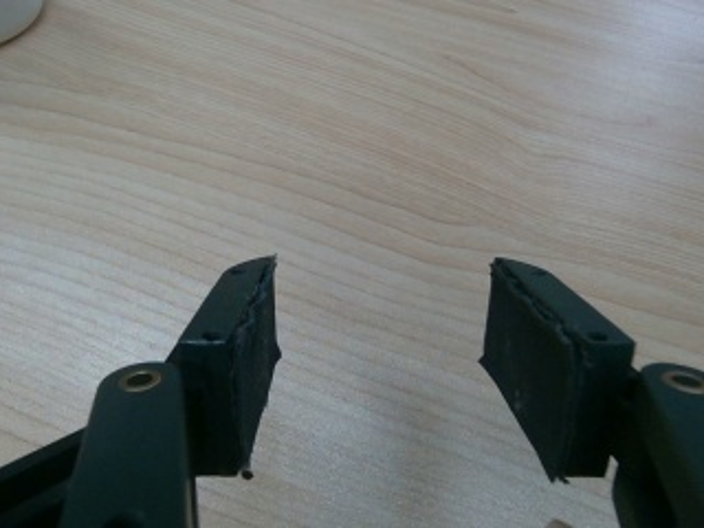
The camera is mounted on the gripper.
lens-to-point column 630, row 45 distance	25 cm
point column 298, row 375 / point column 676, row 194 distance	16 cm
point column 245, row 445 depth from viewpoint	8 cm
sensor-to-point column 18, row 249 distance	15 cm
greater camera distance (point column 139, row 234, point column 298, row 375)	point column 139, row 234
